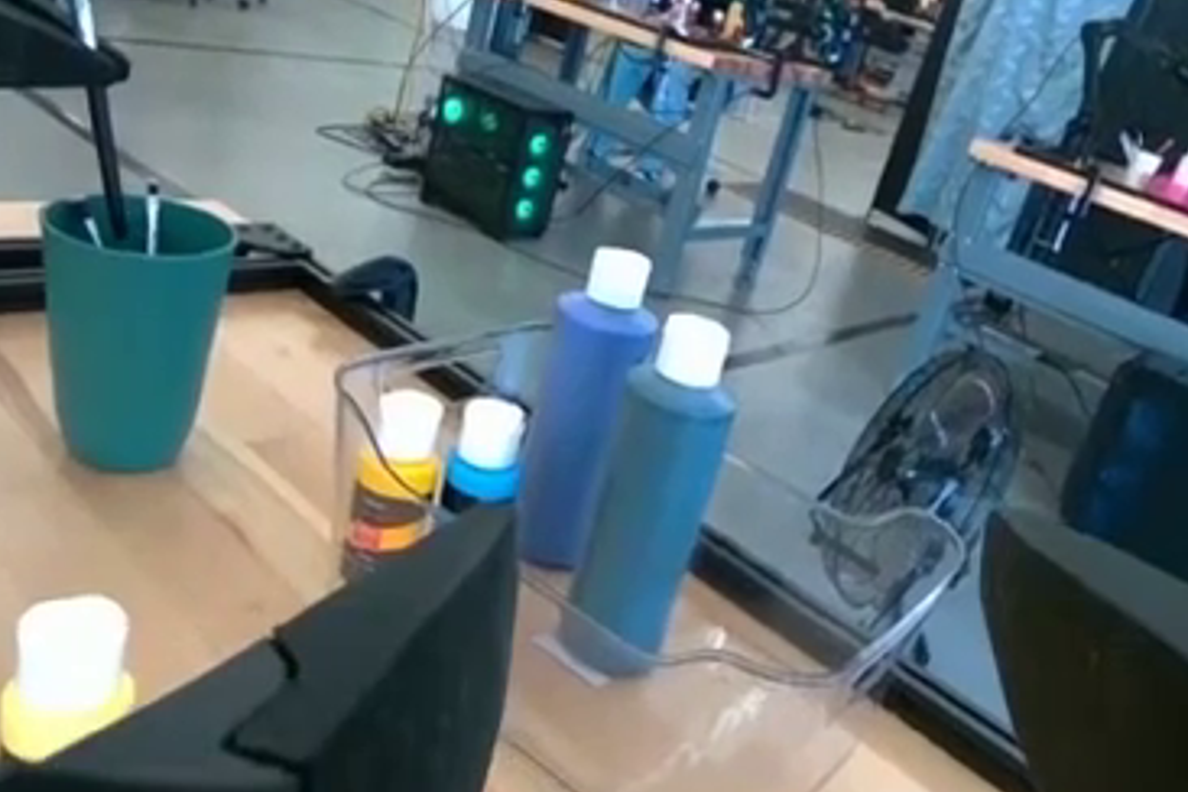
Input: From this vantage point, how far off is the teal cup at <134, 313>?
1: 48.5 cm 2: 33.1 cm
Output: 1: 48.5 cm
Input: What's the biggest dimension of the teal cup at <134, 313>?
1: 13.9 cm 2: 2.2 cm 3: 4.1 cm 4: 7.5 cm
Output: 1: 13.9 cm
